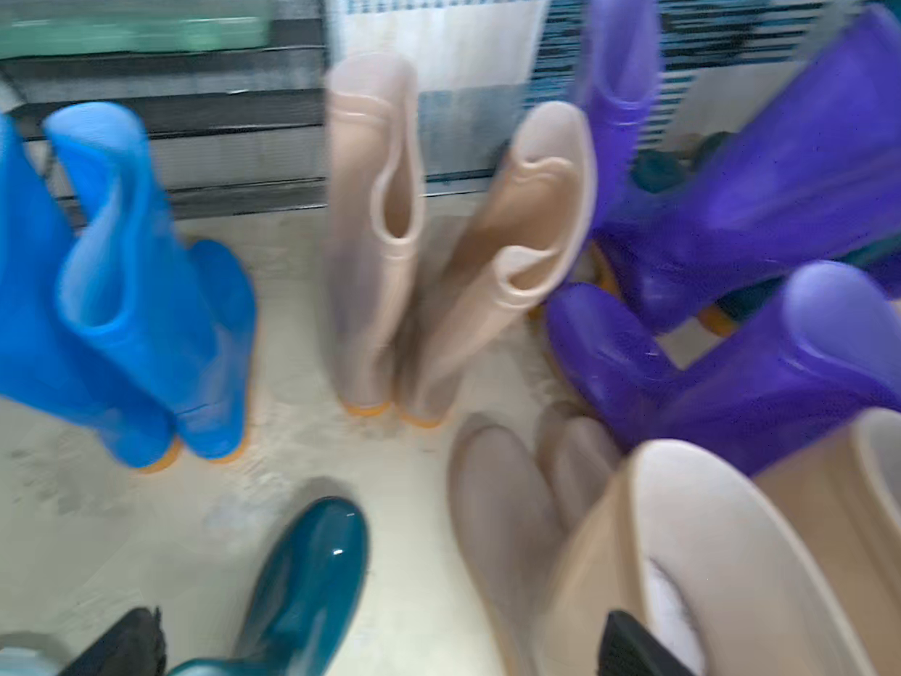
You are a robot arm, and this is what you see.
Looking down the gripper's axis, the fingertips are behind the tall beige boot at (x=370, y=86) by 28 centimetres.
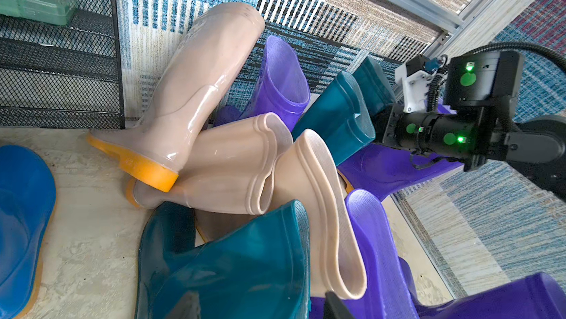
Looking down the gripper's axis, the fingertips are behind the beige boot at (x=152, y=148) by 22 centimetres.
